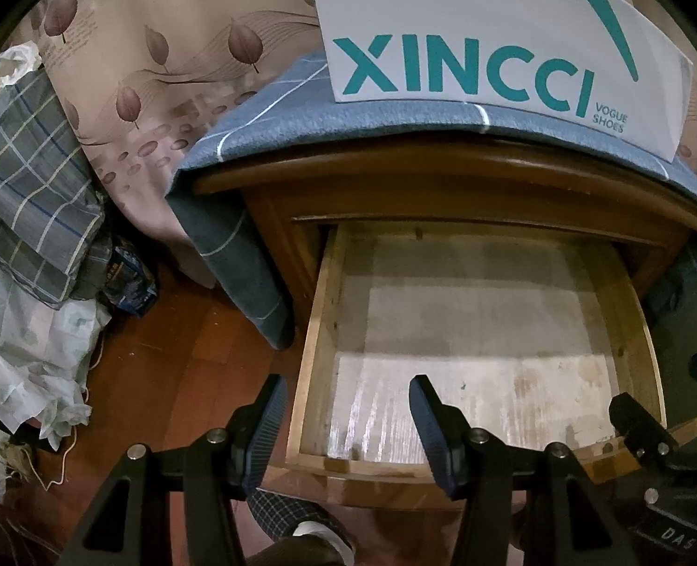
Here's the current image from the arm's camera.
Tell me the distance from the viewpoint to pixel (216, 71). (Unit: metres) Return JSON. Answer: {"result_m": 0.339}
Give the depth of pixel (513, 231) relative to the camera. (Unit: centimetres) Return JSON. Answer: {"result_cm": 32.7}
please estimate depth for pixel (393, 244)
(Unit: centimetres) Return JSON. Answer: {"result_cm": 35.5}
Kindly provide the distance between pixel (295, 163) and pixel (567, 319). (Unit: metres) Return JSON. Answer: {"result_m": 0.323}
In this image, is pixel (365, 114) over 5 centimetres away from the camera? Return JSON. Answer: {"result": true}
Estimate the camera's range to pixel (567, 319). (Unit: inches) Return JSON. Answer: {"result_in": 10.2}
